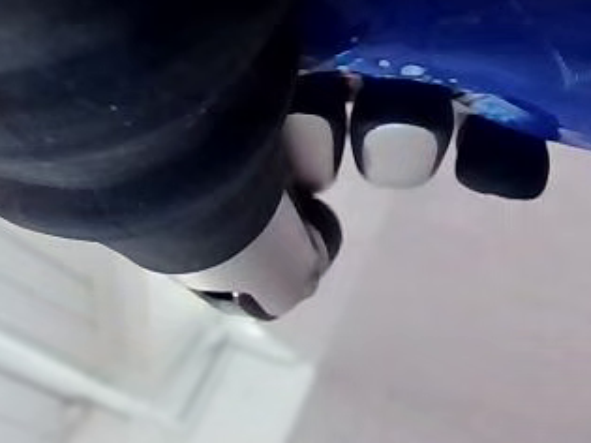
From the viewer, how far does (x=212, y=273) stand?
0.319ft

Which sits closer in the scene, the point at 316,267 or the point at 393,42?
the point at 393,42

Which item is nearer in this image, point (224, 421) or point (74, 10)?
point (74, 10)

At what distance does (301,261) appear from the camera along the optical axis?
0.109 metres

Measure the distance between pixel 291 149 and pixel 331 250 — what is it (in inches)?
1.23

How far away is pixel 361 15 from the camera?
83 mm

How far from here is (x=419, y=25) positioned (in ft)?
0.266

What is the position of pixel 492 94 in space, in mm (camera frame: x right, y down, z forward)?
(31, -20, 87)

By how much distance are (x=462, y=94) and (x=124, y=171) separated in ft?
0.184

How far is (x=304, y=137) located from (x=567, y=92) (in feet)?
0.145

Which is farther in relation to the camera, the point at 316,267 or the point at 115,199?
the point at 316,267

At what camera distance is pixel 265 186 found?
0.082 meters

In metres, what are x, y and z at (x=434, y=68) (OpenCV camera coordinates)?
(0.021, -0.024, 0.085)

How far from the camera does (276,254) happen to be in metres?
0.102

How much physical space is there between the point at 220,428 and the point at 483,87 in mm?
1702

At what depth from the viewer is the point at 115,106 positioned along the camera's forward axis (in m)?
0.057

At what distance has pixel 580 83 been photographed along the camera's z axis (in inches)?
3.10

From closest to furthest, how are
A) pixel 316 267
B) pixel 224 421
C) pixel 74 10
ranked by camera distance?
pixel 74 10, pixel 316 267, pixel 224 421

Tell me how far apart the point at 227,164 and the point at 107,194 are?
1.4cm

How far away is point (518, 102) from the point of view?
86 mm

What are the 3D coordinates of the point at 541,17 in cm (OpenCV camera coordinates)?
(3.5, -3.0, 7.7)

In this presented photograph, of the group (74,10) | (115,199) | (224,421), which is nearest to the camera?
(74,10)
